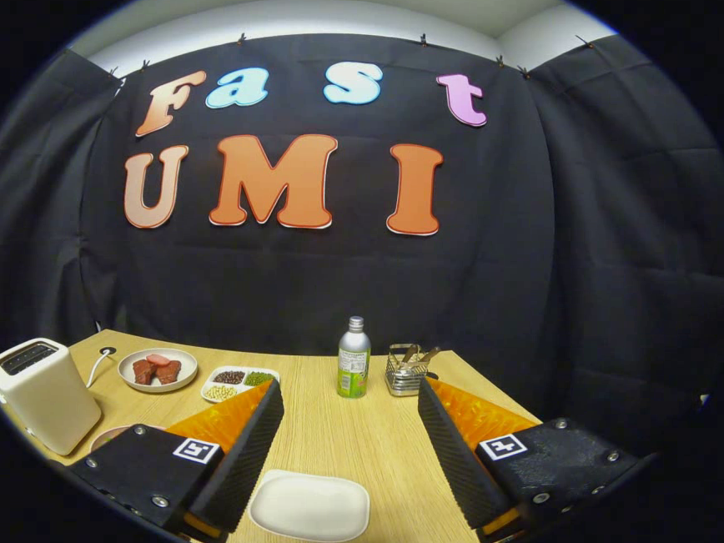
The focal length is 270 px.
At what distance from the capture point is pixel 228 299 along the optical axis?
763 millimetres

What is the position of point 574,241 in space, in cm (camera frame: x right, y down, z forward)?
(70.9, -11.4, 70.3)

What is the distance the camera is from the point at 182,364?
526 mm

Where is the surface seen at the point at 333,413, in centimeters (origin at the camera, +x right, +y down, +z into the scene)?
(-5.4, 31.9, 46.8)

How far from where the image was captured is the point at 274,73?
2.122ft

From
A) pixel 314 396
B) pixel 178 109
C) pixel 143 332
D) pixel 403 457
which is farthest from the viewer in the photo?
pixel 143 332

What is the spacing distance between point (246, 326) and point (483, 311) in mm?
753

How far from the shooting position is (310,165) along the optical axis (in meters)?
0.711

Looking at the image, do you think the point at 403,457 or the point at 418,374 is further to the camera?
the point at 418,374

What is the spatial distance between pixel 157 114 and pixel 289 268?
34.82 inches

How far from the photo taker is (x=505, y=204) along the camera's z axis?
2.532ft

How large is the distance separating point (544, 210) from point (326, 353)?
36.11 inches

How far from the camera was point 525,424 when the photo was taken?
8.0 cm

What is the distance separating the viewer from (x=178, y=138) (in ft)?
2.169

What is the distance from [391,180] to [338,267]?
325 millimetres

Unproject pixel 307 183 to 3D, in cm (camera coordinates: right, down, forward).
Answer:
(-15.1, -28.4, 71.9)

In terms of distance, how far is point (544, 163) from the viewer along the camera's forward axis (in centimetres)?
75.2

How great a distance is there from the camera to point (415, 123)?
712 millimetres

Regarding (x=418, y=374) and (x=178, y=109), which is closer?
(x=418, y=374)

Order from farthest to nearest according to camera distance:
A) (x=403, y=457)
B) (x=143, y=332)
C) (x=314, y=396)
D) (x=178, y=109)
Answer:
(x=143, y=332) → (x=178, y=109) → (x=314, y=396) → (x=403, y=457)

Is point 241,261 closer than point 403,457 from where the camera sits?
No

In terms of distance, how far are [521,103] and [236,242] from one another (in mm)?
1183

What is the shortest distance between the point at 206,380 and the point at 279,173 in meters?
0.646
